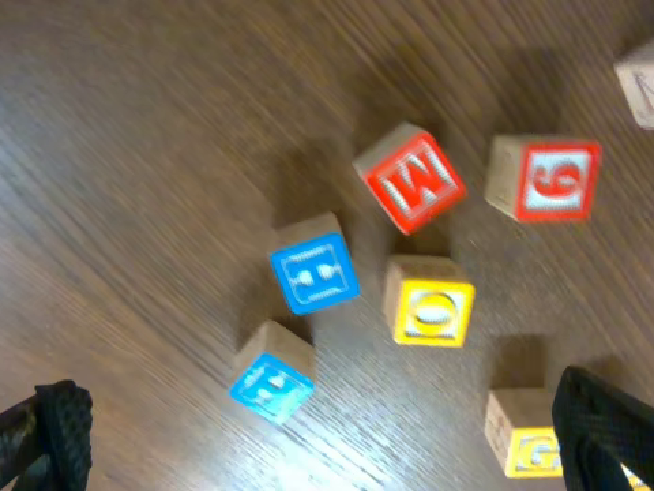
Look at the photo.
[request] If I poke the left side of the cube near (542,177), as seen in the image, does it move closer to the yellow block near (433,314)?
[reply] no
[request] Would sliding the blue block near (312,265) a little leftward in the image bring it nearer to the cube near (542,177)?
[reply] no
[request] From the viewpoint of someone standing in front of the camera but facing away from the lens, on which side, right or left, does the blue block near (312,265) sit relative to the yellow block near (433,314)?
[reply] left
